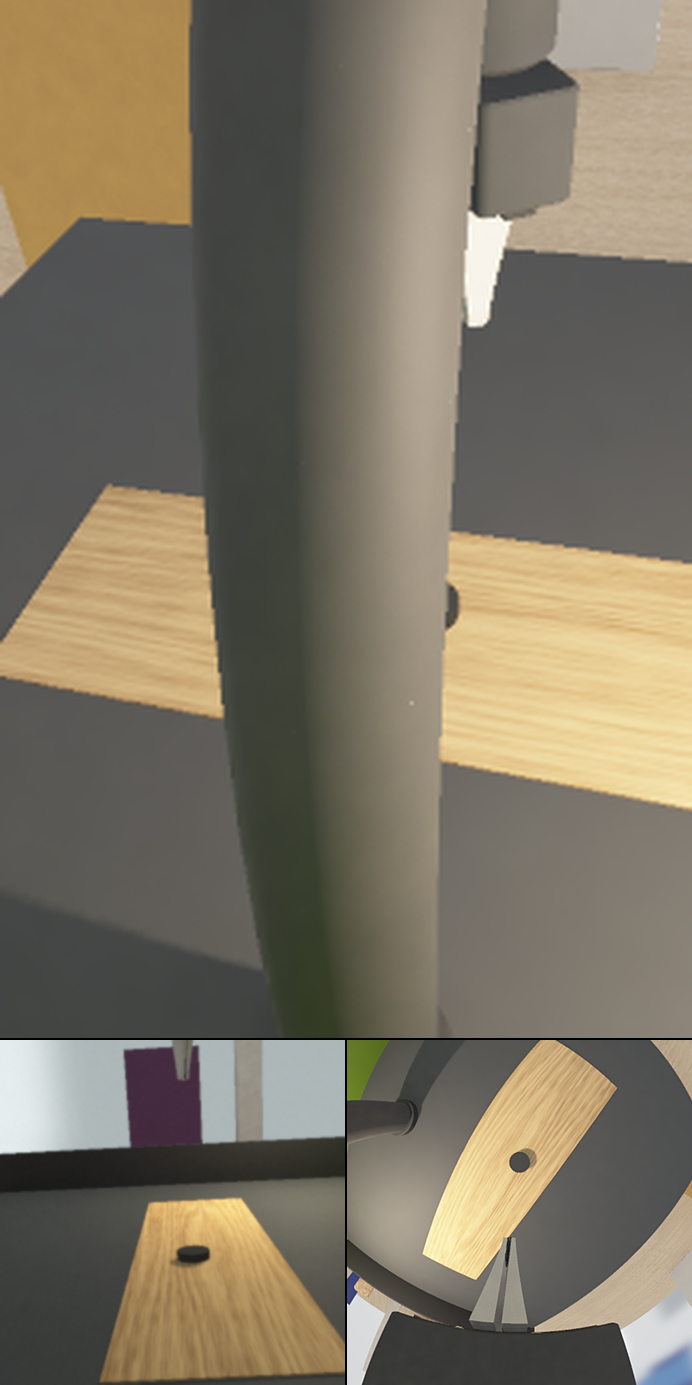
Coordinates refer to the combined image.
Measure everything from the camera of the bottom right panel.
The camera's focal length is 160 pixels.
Is the cap less than 12 centimetres from where the fingers end?
=> No
